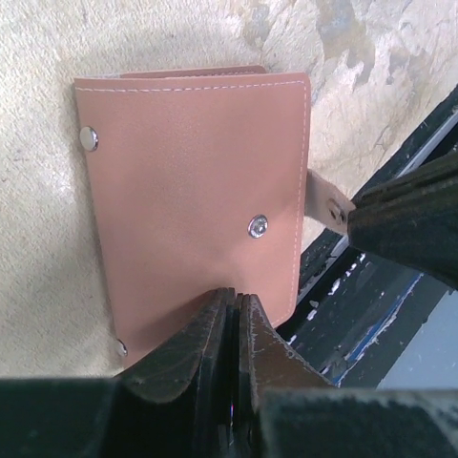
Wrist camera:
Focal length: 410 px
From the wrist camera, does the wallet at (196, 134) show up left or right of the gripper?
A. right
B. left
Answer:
B
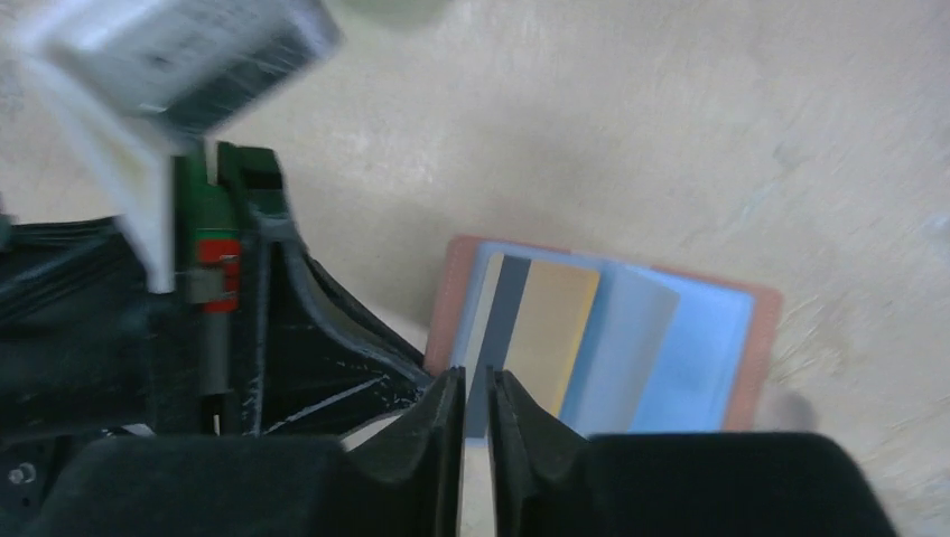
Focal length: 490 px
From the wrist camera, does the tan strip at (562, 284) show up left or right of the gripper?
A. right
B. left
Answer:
A
